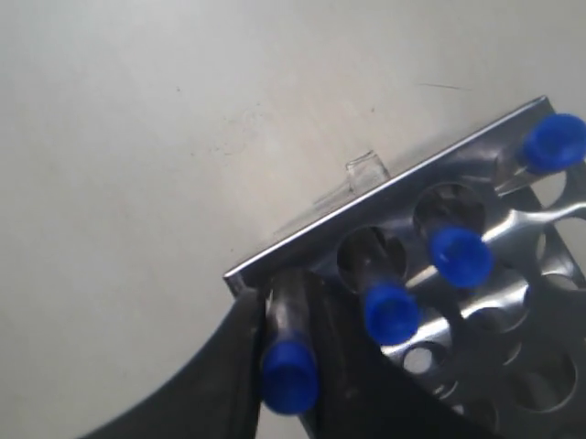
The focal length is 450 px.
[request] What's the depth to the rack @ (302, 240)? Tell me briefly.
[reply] Somewhere near 0.132 meters.
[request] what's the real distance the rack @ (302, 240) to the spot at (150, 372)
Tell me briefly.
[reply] approx 0.137 meters
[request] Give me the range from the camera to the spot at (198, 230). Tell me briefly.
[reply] Roughly 0.223 meters.
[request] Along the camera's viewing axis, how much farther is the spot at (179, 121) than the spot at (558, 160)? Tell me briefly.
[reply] About 0.127 meters.
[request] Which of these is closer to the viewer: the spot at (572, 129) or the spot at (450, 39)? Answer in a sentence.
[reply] The spot at (572, 129) is closest.
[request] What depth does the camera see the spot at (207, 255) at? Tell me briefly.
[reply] Roughly 0.223 meters from the viewpoint.
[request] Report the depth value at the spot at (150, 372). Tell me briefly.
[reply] Depth: 0.223 meters.
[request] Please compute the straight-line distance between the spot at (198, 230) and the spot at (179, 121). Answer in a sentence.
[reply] That's roughly 0.056 meters.
